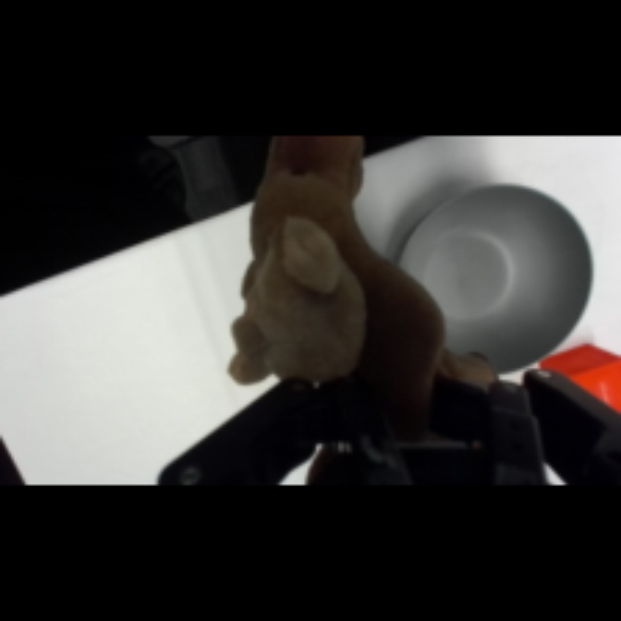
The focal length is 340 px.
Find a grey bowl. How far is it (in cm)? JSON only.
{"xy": [508, 270], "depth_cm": 35.1}
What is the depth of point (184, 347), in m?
0.405
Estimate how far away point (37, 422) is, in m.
0.432
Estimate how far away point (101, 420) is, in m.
0.428
